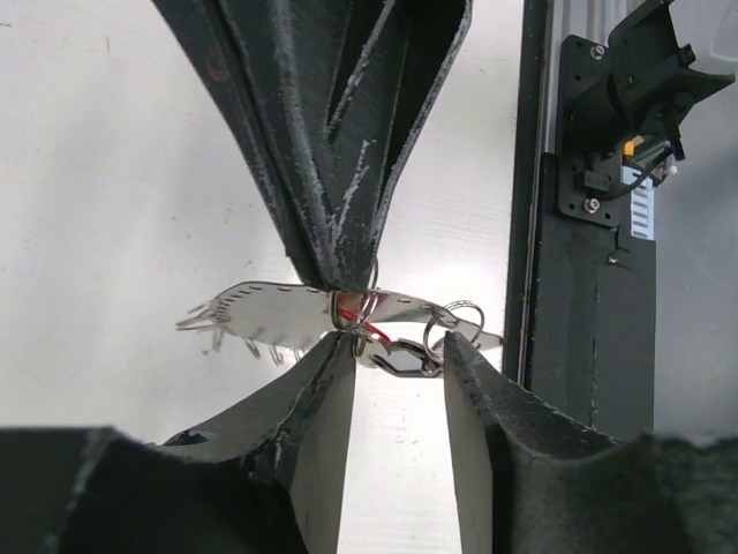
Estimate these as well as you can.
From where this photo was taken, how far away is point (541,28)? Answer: 499 millimeters
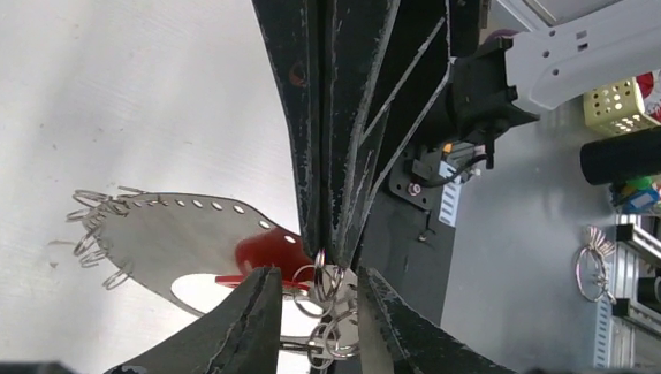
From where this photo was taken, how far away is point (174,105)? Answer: 421 millimeters
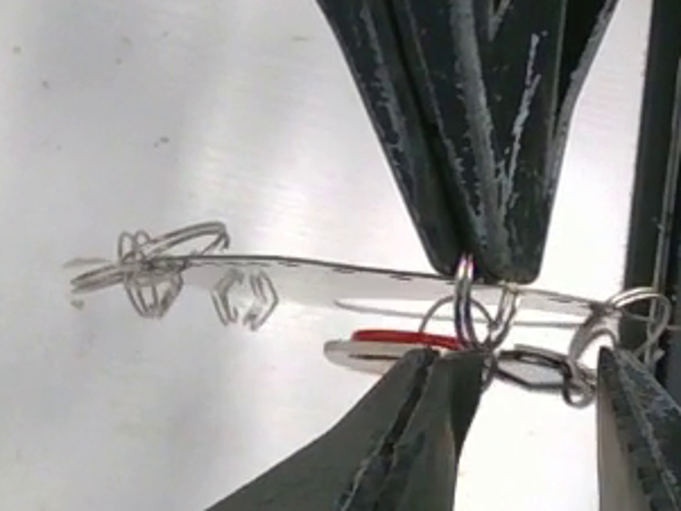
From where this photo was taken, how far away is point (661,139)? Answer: 476 millimeters
